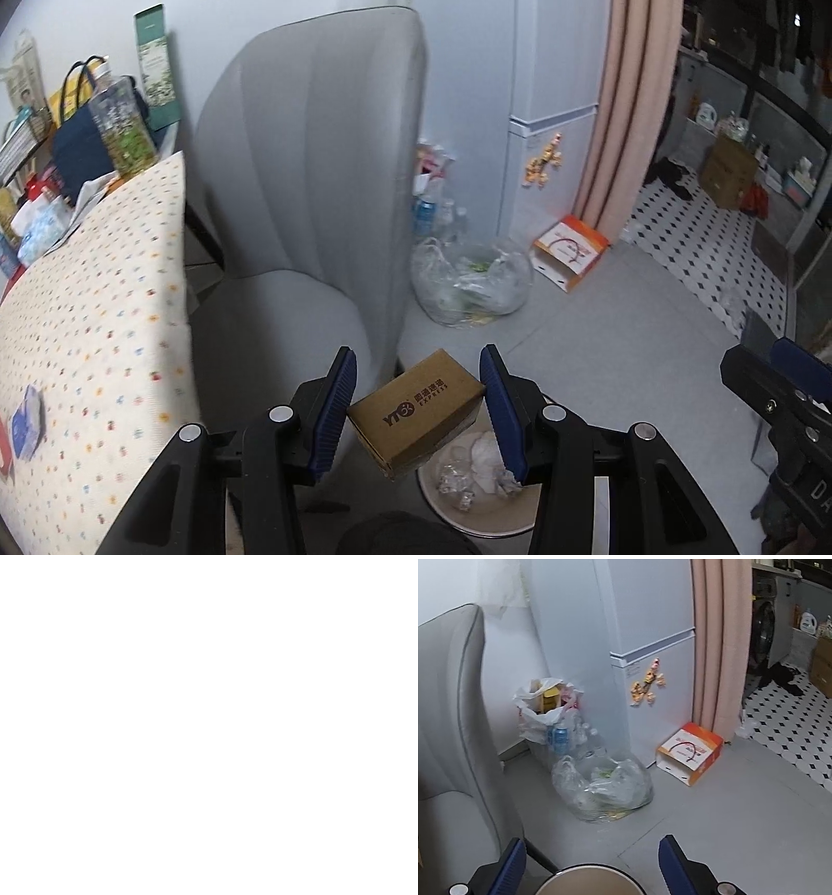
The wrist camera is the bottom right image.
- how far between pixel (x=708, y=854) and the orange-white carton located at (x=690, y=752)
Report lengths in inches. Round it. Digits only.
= 18
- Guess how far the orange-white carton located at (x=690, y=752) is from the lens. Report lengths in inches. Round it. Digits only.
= 44
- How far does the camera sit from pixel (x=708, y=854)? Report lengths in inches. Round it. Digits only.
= 33
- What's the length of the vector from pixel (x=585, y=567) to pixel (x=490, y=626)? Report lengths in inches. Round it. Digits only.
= 21
